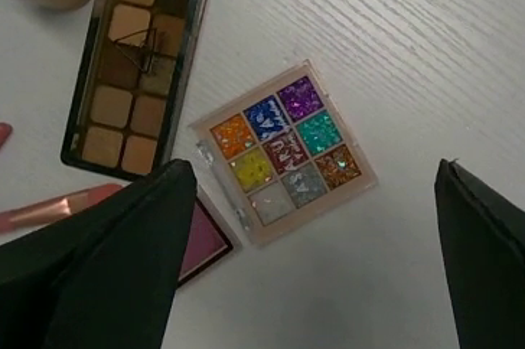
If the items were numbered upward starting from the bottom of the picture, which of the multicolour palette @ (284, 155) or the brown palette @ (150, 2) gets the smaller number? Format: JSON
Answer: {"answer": "the multicolour palette"}
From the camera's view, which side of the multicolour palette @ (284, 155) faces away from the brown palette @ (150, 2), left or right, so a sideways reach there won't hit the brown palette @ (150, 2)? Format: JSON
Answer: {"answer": "right"}
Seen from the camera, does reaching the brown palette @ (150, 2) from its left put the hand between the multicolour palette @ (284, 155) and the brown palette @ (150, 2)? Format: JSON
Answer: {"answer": "no"}
